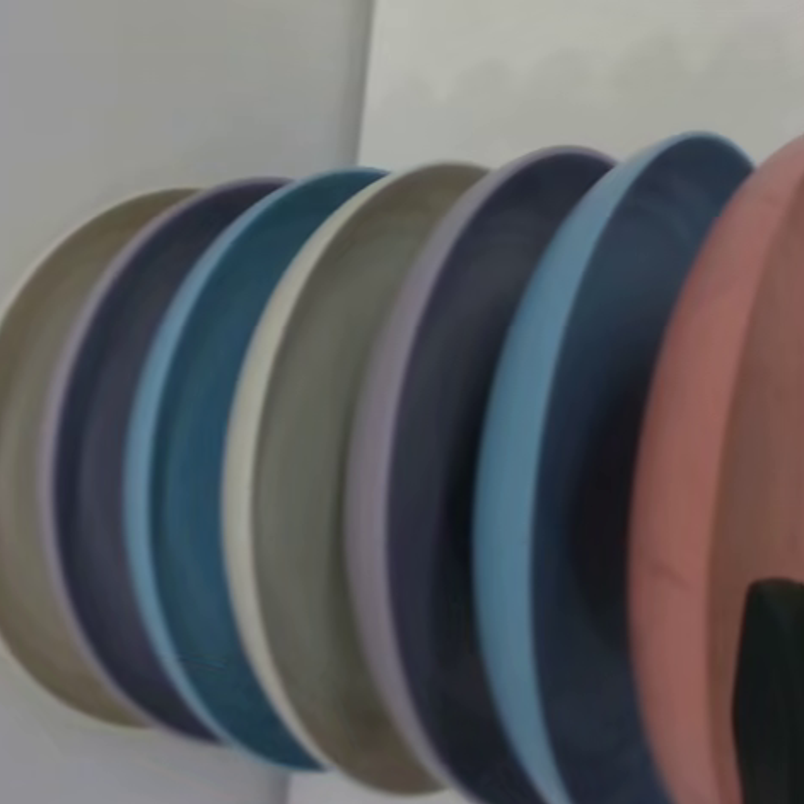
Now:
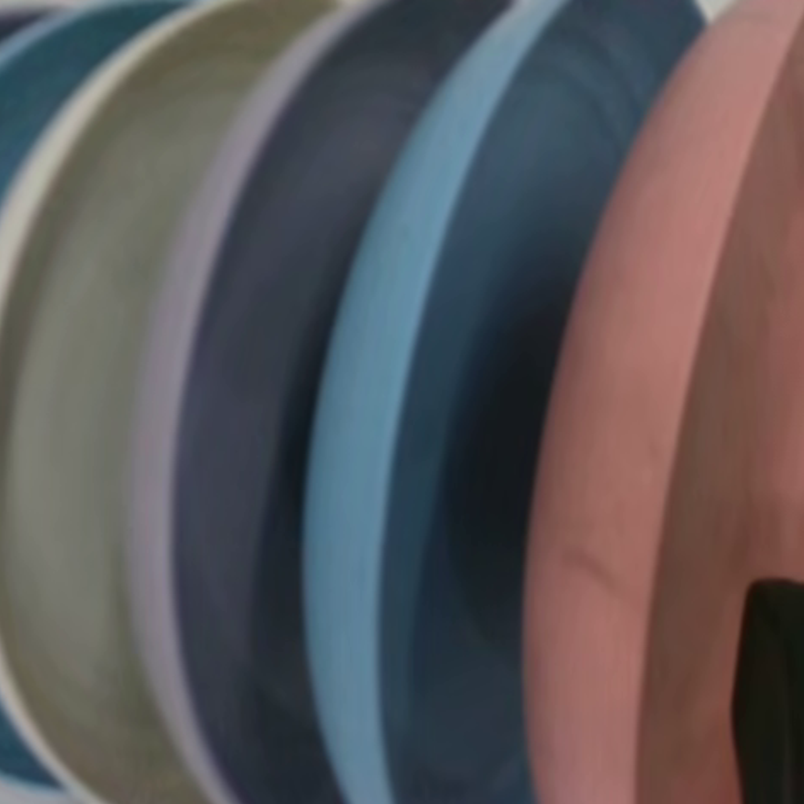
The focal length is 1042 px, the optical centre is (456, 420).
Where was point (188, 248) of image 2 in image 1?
[387, 371]
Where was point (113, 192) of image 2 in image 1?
[325, 328]
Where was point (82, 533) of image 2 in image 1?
[311, 573]
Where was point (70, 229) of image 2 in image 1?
[299, 358]
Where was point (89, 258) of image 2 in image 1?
[311, 377]
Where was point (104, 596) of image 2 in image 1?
[327, 619]
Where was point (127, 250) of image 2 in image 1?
[334, 368]
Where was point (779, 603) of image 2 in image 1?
on the gripper
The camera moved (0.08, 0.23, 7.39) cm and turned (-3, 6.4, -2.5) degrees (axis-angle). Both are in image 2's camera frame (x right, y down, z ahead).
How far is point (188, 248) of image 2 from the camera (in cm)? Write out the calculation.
Match in image 1: (387, 371)
Lens distortion: small
Without the rotation = (387, 371) rotated by (3, -6.4, 2.5) degrees = (272, 309)
Disparity in x = 272 − 188 = 84 px
Pixels from centre = 272 − 456 = -184 px
Depth = (focal length × move right − pixels from centre × move ahead) ÷ disparity = (1042 × 0.08 − (-184) × 7.39) ÷ 84 = (83.36 − (-1359.76)) ÷ 84 = 1443.12 ÷ 84 = 17.2 cm
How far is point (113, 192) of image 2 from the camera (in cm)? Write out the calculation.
Match in image 1: (325, 328)
Lens distortion: small
Without the rotation = (325, 328) rotated by (3, -6.4, 2.5) degrees = (209, 262)
Disparity in x = 209 − 113 = 96 px
Pixels from centre = 209 − 456 = -247 px
Depth = (focal length × move right − pixels from centre × move ahead) ÷ disparity = (1042 × 0.08 − (-247) × 7.39) ÷ 96 = (83.36 − (-1825.33)) ÷ 96 = 1908.69 ÷ 96 = 19.9 cm
